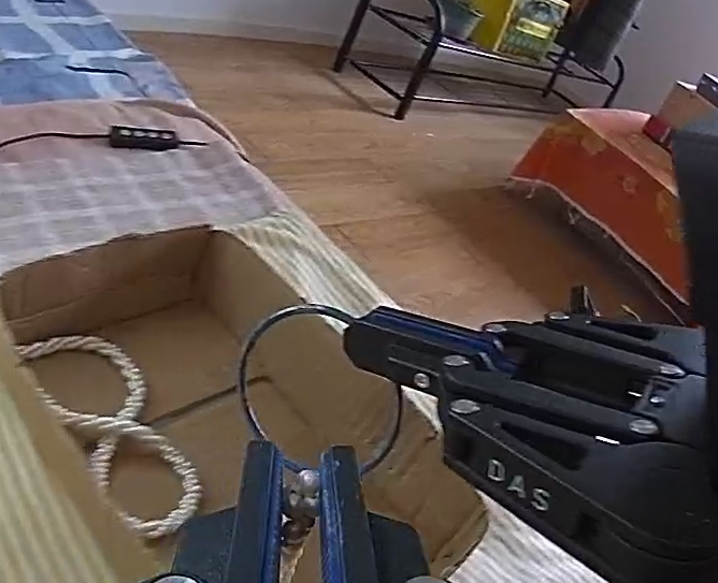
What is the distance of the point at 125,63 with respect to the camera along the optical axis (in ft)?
2.546

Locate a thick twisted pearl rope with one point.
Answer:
[123, 424]

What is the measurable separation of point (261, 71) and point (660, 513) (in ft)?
6.063

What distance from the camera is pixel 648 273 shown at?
161.3 cm

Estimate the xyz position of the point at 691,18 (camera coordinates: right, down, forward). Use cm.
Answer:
(161.6, -129.0, 269.4)

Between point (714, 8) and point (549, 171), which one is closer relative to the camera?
point (549, 171)

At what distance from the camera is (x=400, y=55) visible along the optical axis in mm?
2380

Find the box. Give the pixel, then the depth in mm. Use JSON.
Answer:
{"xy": [101, 263], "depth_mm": 372}

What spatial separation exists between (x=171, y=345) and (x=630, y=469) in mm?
321

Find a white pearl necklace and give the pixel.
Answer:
[302, 491]

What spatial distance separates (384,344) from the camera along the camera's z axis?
224 millimetres

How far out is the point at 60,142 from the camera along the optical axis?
0.550m

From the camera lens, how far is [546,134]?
167.4 centimetres

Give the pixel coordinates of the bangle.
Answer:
(248,365)

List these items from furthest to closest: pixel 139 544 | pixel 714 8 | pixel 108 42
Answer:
1. pixel 714 8
2. pixel 108 42
3. pixel 139 544

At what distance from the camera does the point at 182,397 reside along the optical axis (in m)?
0.379

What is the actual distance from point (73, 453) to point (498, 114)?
2345 mm

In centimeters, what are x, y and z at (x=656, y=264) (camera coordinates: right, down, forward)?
(74.9, -6.8, 155.0)

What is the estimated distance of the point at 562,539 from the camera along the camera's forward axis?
14.4 cm

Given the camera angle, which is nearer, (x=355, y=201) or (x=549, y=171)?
(x=355, y=201)

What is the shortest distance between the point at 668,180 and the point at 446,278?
70.5cm
